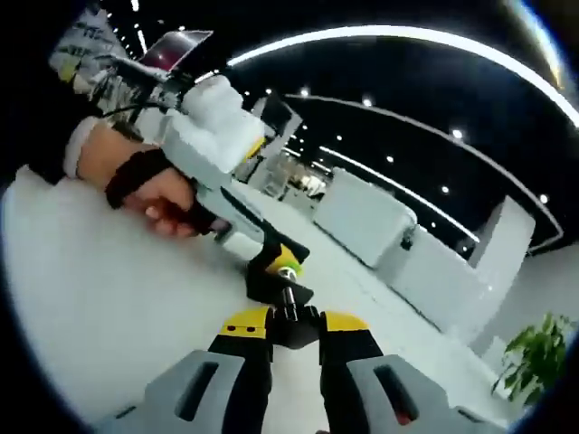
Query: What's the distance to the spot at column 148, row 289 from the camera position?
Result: 86 mm.
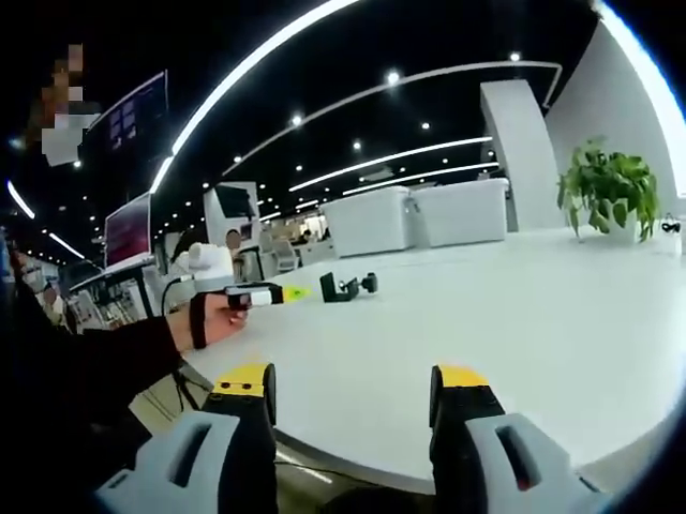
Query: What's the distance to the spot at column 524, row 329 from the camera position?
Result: 178 mm.
